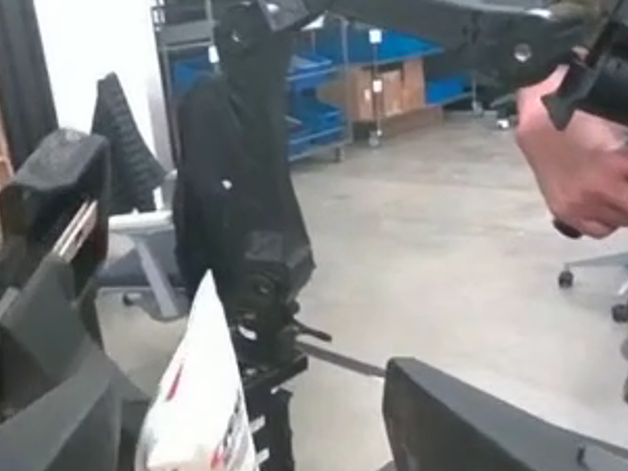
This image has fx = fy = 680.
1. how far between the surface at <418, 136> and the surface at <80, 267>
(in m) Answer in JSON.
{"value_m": 6.17}
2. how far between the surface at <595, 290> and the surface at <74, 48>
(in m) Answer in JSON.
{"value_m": 2.99}
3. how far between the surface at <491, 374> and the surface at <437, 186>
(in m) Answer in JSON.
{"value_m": 2.55}
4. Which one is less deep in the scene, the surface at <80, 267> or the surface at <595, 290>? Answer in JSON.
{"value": "surface at <80, 267>"}
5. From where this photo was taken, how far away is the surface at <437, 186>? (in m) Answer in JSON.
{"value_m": 4.85}
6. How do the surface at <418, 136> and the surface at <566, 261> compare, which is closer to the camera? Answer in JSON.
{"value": "surface at <566, 261>"}
